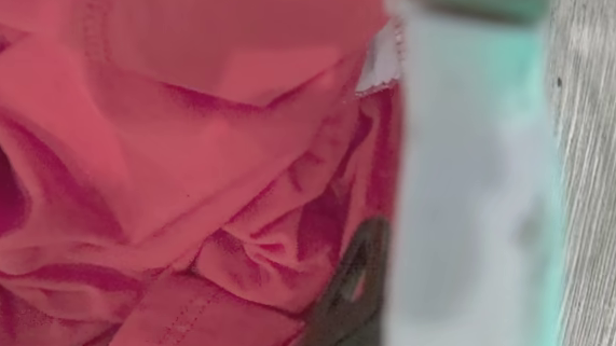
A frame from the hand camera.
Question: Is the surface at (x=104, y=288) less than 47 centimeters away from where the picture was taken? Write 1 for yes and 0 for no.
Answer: 1

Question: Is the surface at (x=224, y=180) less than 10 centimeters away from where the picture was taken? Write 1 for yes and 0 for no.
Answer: 0

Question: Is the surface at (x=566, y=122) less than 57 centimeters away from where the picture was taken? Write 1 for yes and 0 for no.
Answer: 1

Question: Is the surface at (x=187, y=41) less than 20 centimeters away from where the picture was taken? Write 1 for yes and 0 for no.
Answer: 1

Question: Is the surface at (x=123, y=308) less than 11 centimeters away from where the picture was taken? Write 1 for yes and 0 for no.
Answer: 0

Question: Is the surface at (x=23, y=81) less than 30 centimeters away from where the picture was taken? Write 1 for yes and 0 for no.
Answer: 1

